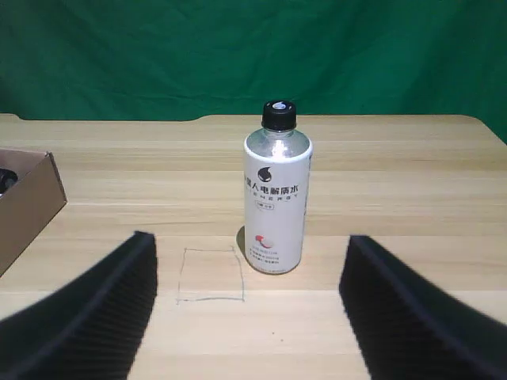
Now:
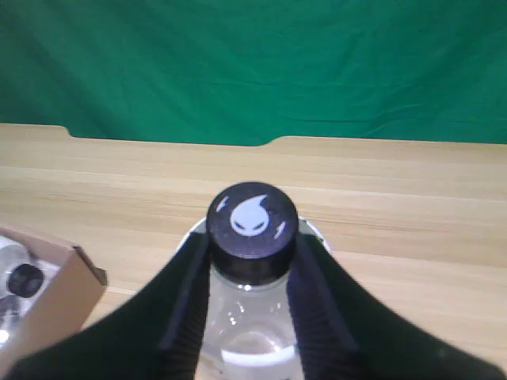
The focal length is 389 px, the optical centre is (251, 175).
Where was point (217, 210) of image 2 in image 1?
moved
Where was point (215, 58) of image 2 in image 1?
[146, 74]
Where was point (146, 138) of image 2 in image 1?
hidden
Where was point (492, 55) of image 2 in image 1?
[354, 73]
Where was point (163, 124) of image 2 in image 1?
hidden
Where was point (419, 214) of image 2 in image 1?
hidden
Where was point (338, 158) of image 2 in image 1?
[249, 125]
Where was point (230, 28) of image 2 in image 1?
[160, 49]
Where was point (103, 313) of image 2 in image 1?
[65, 217]
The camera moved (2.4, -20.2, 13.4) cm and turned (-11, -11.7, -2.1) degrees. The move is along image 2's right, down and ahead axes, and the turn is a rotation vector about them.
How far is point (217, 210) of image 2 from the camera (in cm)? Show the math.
Same point in image 1: it moved, so can't triangulate
Depth by eye ≈ 12.1 cm
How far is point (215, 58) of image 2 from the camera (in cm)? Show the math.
Same point in image 1: (146, 74)
Lens distortion: small
With the camera's turn undone = (146, 74) rotated by (11, 11.7, 2.1) degrees = (229, -9)
Parallax in y = -9 − 58 = -67 px
Pixels from centre = -9 − 175 = -184 px
Depth = (focal length × move down − pixels from centre × move ahead) ÷ parallax = (389 × (-20.2) − (-184) × 13.4) ÷ (-67) = (-7857.8 − (-2465.6)) ÷ (-67) = -5392.2 ÷ (-67) = 80.5 cm
